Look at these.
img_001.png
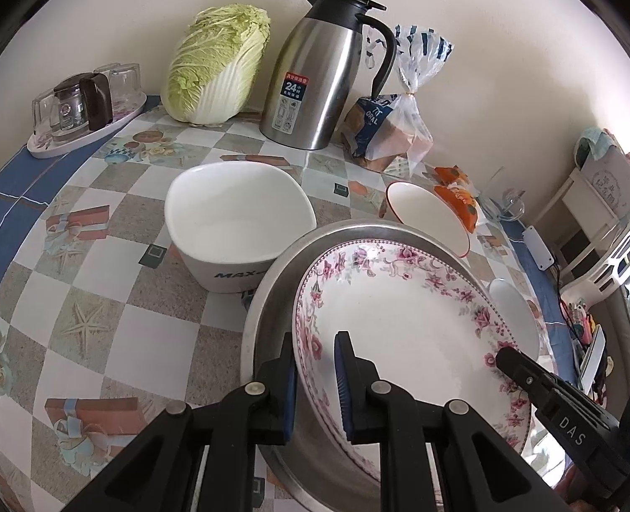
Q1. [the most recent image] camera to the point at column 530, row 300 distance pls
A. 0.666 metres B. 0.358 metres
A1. B

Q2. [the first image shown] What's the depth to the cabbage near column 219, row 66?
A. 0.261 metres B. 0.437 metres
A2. A

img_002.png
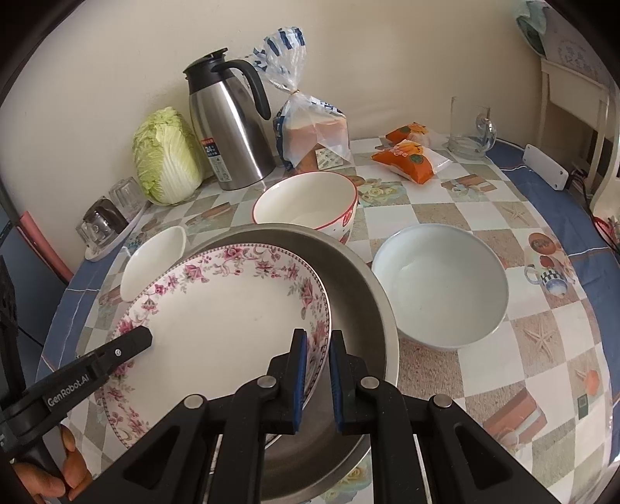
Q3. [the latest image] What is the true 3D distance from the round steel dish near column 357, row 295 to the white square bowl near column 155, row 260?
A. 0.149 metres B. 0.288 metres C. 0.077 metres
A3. B

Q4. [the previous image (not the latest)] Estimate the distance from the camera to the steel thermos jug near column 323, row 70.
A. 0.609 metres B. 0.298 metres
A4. B

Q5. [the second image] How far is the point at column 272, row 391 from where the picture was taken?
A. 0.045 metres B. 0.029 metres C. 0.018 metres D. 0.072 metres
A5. D

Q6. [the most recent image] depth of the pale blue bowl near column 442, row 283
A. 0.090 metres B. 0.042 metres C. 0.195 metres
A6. C

